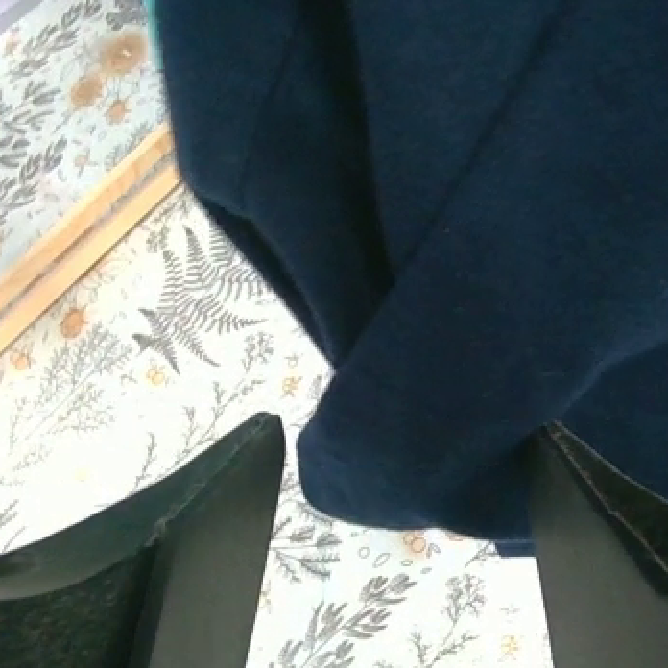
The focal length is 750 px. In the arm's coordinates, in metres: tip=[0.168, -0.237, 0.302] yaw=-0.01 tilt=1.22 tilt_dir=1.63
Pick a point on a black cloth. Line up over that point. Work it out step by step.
Black cloth: at (632, 156)
Going straight down, the gripper lands at: (395, 434)
Offset right in the image ≈ 0.044 m
Offset up in the image ≈ 0.027 m
Image right, in the arm's axes = (cos(yaw), sin(yaw)) = (cos(-0.01), sin(-0.01)) = (1.000, -0.010)
Image up, in the arm's axes = (-sin(yaw), cos(yaw)) = (0.010, 1.000)
Move = offset right · image right + offset up · image up = 0.044 · (1.000, -0.010) + 0.027 · (0.010, 1.000) = (0.044, 0.027) m
Goal = tip + move = (0.168, -0.237) + (0.044, 0.027) = (0.212, -0.210) m
Length of the move = √(0.044² + 0.027²) = 0.052 m
Lined up before moving (within 0.02 m)? 0.052 ≥ 0.02, so no
